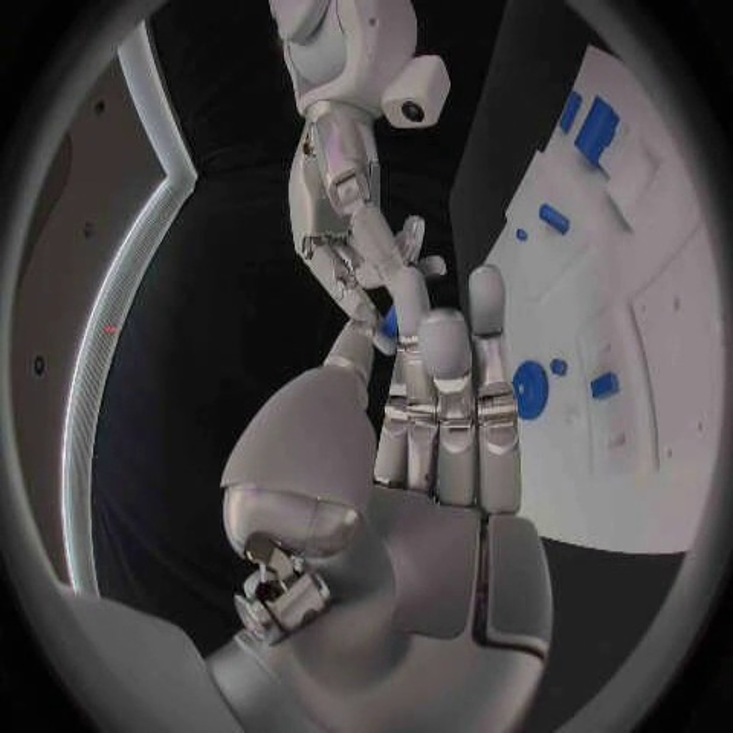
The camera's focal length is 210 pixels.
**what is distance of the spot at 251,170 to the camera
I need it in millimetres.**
819 millimetres.

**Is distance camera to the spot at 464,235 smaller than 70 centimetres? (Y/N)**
Y.

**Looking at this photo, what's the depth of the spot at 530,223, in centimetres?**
19.7 centimetres.

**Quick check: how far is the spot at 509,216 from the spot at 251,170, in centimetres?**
123.4 centimetres.

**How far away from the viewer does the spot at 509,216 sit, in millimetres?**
248 millimetres.

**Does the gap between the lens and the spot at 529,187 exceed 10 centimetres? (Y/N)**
Y.

